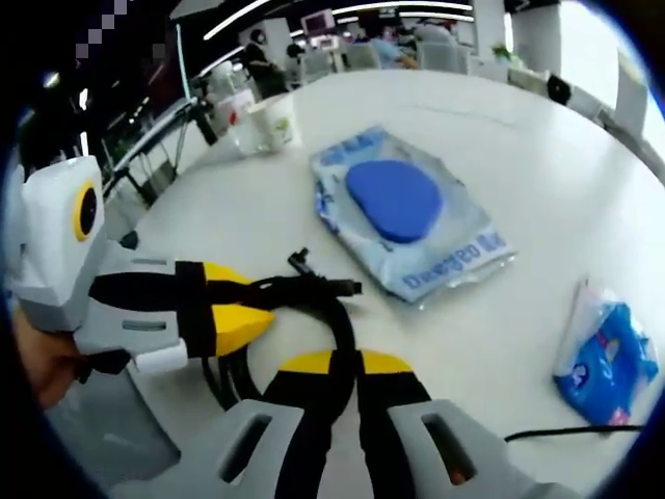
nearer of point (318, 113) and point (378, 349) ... point (378, 349)
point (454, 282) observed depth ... 11 cm
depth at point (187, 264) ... 12 cm
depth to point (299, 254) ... 16 cm
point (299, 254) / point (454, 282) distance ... 11 cm
